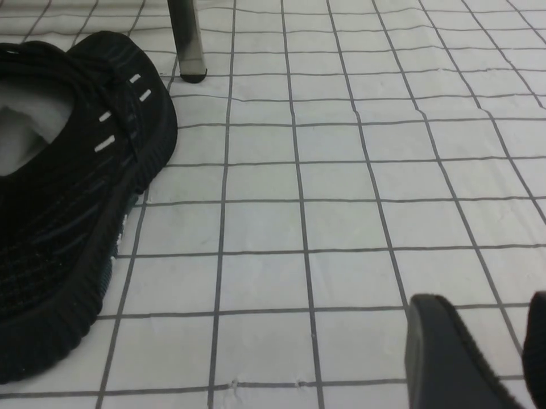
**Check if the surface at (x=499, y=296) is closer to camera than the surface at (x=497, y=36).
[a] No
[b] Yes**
b

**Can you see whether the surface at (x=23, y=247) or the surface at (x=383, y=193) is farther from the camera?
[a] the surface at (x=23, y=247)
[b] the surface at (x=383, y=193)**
b

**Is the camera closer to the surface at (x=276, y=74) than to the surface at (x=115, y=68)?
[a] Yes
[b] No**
b

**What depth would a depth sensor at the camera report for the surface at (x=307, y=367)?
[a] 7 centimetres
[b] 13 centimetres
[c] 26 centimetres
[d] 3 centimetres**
c

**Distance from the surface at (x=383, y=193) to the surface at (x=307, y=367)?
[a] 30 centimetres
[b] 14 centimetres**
b

